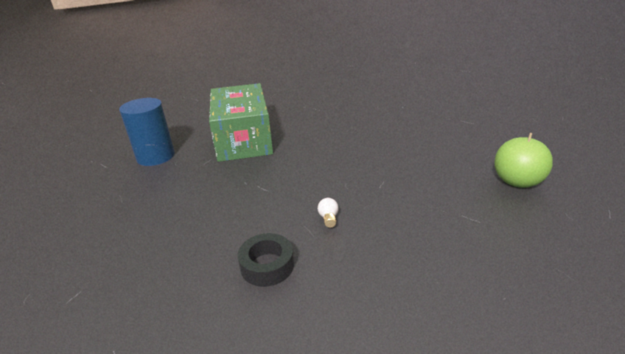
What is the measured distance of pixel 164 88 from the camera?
811 millimetres

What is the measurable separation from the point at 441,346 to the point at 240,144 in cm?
35.9

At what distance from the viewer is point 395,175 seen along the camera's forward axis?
50.7cm

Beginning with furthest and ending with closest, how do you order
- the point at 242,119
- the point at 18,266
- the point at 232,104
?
the point at 232,104 > the point at 242,119 > the point at 18,266

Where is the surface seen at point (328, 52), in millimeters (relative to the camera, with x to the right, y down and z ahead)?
(39, -304, 971)

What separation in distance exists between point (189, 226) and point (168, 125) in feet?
0.93

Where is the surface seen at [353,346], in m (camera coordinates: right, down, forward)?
(0.032, 0.132, 0.310)

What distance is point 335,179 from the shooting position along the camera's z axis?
0.51 meters

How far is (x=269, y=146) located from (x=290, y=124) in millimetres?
101

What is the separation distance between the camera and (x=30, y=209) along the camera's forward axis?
0.48 meters

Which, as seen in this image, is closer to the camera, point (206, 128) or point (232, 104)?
point (232, 104)

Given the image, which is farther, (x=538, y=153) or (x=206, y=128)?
(x=206, y=128)

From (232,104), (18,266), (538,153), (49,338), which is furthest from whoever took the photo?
(232,104)

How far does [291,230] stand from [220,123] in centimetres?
19.0

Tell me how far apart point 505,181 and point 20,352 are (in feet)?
1.67

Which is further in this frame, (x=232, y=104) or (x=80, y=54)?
(x=80, y=54)

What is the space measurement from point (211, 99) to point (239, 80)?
0.27 meters

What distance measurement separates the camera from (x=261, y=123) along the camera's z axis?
0.54 metres

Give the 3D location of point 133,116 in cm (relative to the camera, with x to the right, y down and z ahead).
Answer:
(-23.2, -7.8, 51.4)

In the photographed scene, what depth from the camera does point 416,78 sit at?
2.610 ft

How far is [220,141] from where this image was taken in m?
0.54

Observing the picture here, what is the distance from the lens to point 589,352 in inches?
11.69

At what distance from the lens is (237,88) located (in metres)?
0.61
